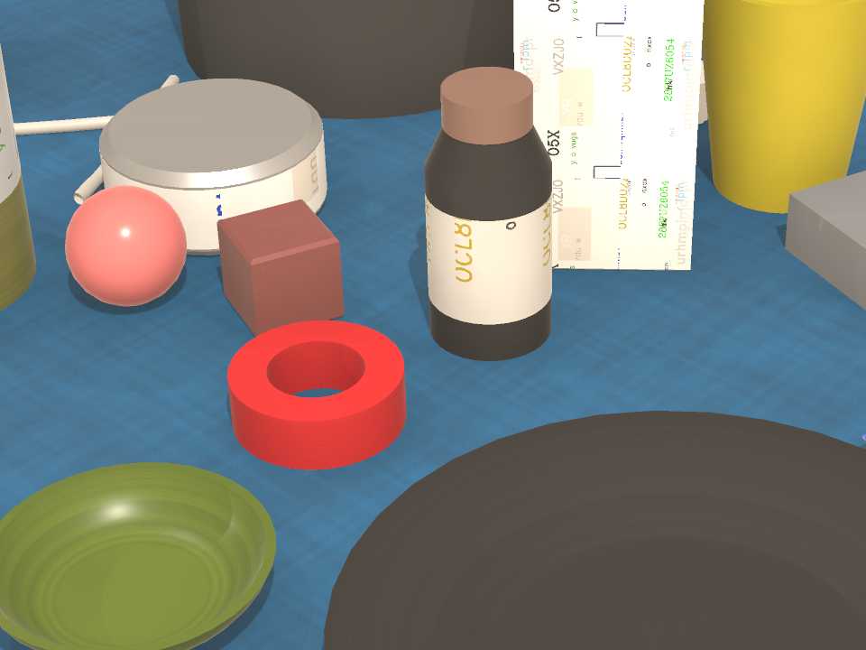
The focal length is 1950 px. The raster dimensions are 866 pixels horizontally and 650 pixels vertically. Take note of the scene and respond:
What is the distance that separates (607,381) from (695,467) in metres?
0.069

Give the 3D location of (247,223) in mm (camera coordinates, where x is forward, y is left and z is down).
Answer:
(680, 65, -35)

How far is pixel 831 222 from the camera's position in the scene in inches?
27.06

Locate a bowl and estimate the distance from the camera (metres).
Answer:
[132, 559], 0.575 metres

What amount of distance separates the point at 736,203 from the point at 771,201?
0.050ft

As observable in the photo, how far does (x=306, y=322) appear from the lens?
65.2cm

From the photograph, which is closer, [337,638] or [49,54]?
[337,638]

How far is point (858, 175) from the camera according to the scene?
715 mm

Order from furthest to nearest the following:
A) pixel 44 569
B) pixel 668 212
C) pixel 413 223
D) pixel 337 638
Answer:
pixel 413 223, pixel 668 212, pixel 44 569, pixel 337 638

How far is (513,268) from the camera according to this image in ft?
2.113

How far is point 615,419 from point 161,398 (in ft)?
0.510

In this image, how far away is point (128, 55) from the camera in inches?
34.36

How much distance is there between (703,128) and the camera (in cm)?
79.8

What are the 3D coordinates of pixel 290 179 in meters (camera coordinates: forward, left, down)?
(0.720, 0.053, -0.054)

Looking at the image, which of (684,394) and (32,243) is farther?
(32,243)

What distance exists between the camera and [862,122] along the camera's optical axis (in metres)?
0.799

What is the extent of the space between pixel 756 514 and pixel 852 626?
0.163 feet

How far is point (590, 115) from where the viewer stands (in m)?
0.675
